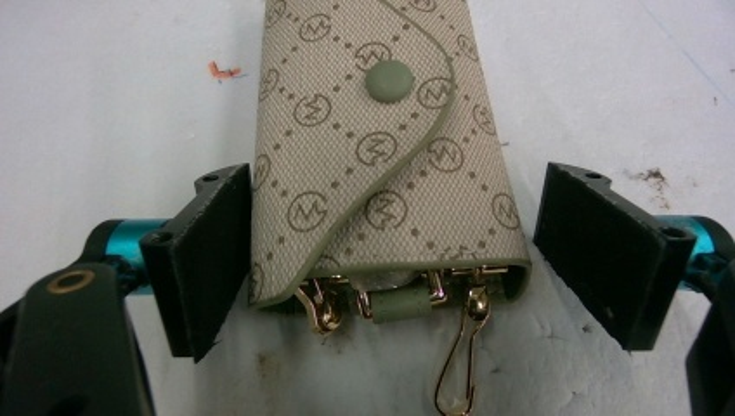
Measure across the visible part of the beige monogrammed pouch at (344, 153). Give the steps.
Actual size ~ 5.5 cm
Endpoints: (257, 153), (500, 153)
Size in pixels = 500 - 257 = 243 px
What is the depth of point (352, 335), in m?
0.090
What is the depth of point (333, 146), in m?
0.076
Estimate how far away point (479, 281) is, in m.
0.086
